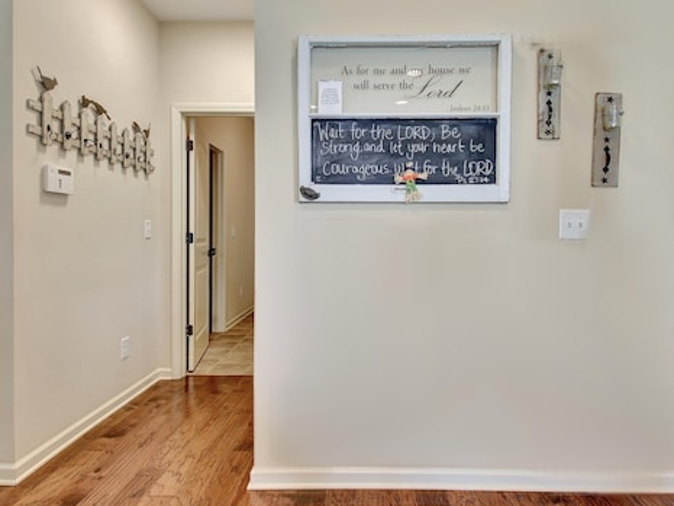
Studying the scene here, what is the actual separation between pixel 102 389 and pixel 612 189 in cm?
294

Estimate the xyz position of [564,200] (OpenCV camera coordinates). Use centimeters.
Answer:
(98, -23, 180)

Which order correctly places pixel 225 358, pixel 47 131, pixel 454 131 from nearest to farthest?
pixel 454 131 < pixel 47 131 < pixel 225 358

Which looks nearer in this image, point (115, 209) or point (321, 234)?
point (321, 234)

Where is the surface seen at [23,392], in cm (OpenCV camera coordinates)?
(-143, 63, 202)

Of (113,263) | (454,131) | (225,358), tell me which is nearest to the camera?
(454,131)

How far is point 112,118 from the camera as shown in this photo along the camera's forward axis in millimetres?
2713

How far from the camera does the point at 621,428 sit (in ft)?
6.00

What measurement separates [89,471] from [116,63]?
7.72ft

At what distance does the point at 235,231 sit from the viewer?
5487mm

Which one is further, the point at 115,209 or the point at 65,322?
the point at 115,209

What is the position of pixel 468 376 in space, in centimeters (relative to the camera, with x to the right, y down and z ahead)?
(57, 53, 184)

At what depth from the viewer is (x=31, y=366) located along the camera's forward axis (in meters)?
2.07

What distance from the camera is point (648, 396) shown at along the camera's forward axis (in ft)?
5.95

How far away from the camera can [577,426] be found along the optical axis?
183 centimetres

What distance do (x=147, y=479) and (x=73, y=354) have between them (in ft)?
2.76

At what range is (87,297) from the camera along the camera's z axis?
99.0 inches

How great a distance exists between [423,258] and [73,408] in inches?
80.6

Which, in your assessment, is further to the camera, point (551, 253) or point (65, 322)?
point (65, 322)

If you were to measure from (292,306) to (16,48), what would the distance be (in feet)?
5.58

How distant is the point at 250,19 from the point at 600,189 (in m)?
2.69

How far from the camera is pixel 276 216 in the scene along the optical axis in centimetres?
184

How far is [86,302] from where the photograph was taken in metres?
2.50
